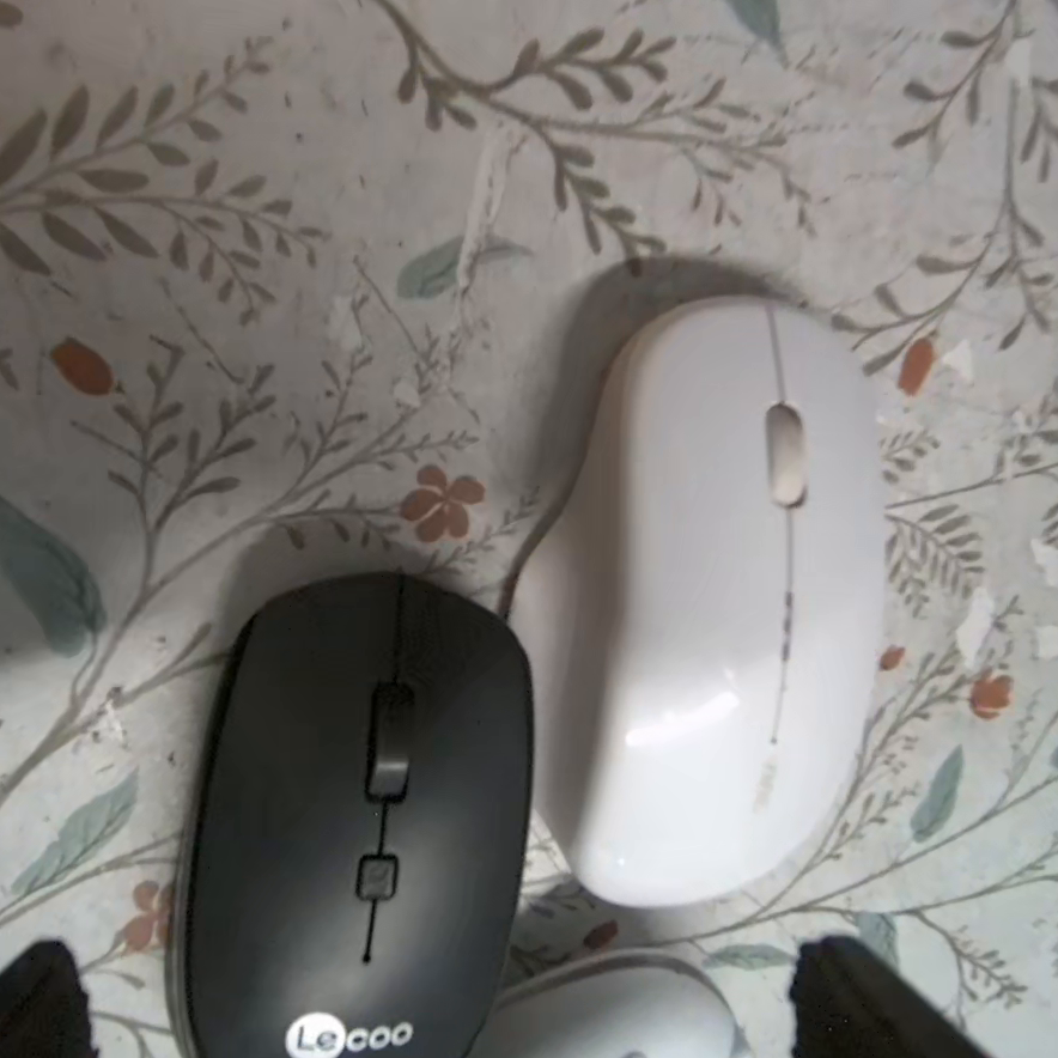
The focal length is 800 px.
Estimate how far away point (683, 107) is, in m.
0.137
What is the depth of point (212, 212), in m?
0.122
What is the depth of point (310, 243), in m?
0.127
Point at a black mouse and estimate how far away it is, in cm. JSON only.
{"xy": [350, 865], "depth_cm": 12.6}
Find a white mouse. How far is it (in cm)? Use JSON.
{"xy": [700, 591], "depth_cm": 12.9}
